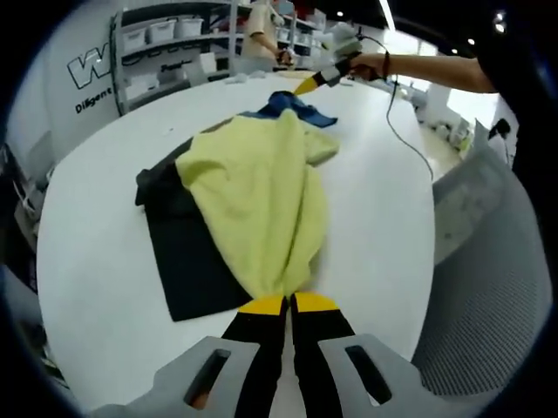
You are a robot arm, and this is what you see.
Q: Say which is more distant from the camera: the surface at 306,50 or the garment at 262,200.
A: surface at 306,50
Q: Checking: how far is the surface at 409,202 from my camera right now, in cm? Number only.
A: 25.0
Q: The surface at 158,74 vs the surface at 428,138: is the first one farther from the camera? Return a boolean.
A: false
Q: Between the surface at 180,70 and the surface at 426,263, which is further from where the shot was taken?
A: surface at 180,70
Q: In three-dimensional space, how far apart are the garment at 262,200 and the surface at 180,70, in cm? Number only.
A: 262.8
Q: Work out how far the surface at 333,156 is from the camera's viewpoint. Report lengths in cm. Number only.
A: 31.8
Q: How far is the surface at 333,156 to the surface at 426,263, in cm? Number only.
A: 23.6
